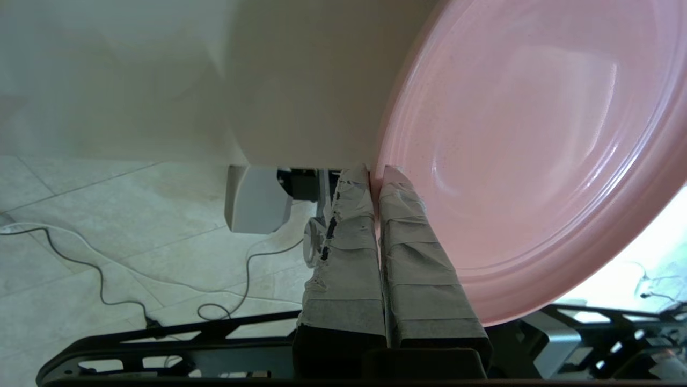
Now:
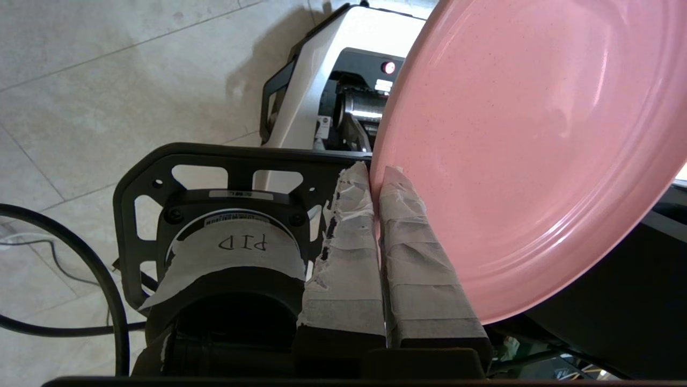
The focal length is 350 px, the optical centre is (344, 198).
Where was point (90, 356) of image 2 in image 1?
[89, 320]
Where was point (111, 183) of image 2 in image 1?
[96, 181]
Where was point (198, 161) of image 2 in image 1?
[103, 348]
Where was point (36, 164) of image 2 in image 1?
[25, 163]
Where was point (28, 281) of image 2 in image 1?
[28, 259]
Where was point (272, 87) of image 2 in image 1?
hidden
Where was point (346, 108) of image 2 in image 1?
hidden
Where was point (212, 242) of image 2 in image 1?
out of view
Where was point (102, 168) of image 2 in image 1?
[87, 168]
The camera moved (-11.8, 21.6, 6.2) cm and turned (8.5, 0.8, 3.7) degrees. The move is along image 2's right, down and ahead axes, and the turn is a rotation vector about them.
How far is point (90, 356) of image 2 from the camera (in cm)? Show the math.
In image 1: (89, 320)
Lens distortion: small
Corrected for the turn = (89, 320) rotated by (-8.5, -0.8, -3.7) degrees = (74, 402)
Disparity in y = 402 - 356 = 46 px
Pixels from centre = 402 - 198 = 204 px
Depth = (focal length * move down - pixels from centre * move ahead) / disparity = (350 * 21.6 - 204 * 6.2) / 46 = (7560 - 1264.8) / 46 = 6295.2 / 46 = 136.9 cm
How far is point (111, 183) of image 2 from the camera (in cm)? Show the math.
In image 1: (96, 181)
Lens distortion: small
Corrected for the turn = (96, 181) rotated by (-8.5, -0.8, -3.7) degrees = (88, 250)
Disparity in y = 250 - 183 = 67 px
Pixels from centre = 250 - 198 = 52 px
Depth = (focal length * move down - pixels from centre * move ahead) / disparity = (350 * 21.6 - 52 * 6.2) / 67 = (7560 - 322.4) / 67 = 7237.6 / 67 = 108.0 cm
